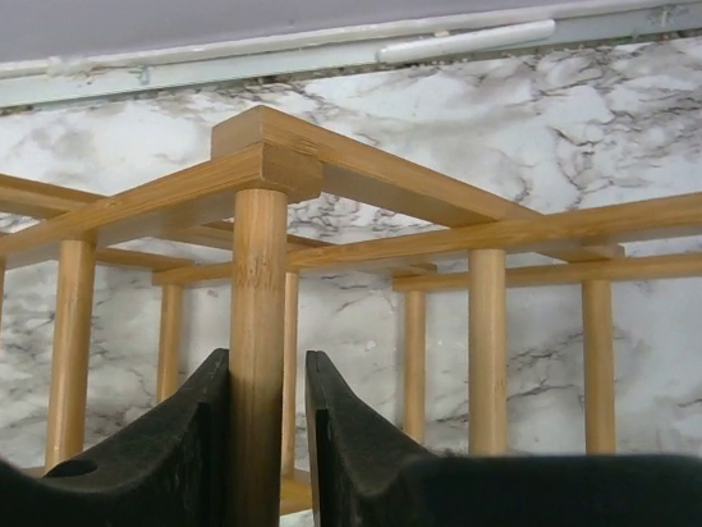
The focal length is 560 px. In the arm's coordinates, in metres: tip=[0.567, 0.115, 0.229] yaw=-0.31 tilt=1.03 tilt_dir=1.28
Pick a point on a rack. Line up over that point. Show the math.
Rack: at (260, 276)
Going straight down, the gripper lands at: (273, 363)
Offset right in the picture: about -0.001 m
Offset up in the picture: about 0.019 m
Picture right, in the arm's axes = (cos(yaw), sin(yaw)) = (cos(-0.31), sin(-0.31)) = (0.952, -0.305)
Picture up, in the arm's axes = (-sin(yaw), cos(yaw)) = (0.305, 0.952)
Move = offset right * picture right + offset up * picture up = -0.001 * (0.952, -0.305) + 0.019 * (0.305, 0.952) = (0.005, 0.018) m
Goal = tip + move = (0.567, 0.115) + (0.005, 0.018) = (0.572, 0.133) m
Length of the move = sqrt(0.005^2 + 0.018^2) = 0.019 m
Lined up already (within 0.02 m)? 0.019 < 0.02, so yes
